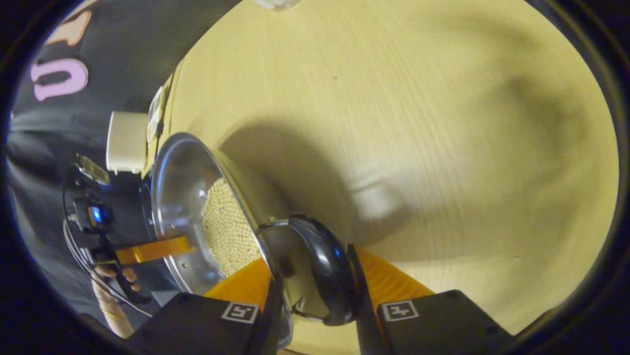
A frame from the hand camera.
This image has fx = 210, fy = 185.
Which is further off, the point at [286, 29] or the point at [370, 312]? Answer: The point at [286, 29]
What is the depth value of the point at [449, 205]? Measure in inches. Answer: 5.2 in
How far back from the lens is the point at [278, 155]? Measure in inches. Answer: 8.7 in
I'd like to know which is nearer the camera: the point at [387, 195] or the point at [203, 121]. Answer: The point at [387, 195]
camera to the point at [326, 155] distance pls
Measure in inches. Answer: 7.5 in
